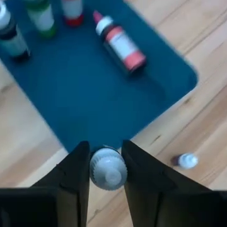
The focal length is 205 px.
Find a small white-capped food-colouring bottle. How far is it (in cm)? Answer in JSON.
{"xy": [107, 170], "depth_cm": 8.7}
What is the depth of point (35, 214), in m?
0.036
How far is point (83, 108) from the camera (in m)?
0.310
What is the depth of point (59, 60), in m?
0.329
